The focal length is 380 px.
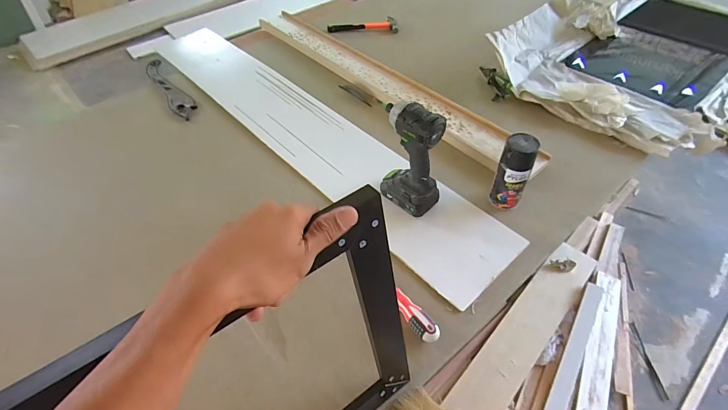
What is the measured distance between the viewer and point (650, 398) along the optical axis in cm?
124.0

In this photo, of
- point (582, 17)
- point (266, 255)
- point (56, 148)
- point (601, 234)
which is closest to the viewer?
point (266, 255)

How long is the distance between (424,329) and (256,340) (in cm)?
28.7

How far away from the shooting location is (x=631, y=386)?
49.59 inches

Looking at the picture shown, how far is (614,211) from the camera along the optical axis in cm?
171.9

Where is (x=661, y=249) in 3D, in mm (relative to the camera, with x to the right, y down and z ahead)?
(1253, 188, 1579)

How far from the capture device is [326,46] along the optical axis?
48.24 inches

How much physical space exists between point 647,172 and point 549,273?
2.753ft

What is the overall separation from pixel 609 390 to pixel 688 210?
1.003 m

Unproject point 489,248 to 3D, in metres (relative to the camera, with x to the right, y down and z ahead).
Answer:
(0.247, 0.086, 0.738)

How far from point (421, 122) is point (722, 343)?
58.27 inches

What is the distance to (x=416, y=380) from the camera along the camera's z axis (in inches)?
23.48

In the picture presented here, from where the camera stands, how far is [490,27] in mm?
1433

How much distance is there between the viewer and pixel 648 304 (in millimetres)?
1455

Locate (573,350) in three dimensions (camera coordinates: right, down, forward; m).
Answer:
(0.724, 0.504, 1.300)

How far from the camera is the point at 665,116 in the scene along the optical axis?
95.0cm

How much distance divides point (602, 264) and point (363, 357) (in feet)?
4.303

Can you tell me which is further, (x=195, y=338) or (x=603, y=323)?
(x=603, y=323)

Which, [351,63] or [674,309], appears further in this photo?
[674,309]

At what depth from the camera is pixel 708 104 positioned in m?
1.023

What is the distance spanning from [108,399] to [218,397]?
0.454 metres

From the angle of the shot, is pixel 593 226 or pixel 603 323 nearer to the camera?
pixel 603 323

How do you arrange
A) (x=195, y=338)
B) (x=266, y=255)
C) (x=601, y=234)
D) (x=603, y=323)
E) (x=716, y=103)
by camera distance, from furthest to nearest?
(x=601, y=234) > (x=603, y=323) > (x=716, y=103) > (x=266, y=255) > (x=195, y=338)
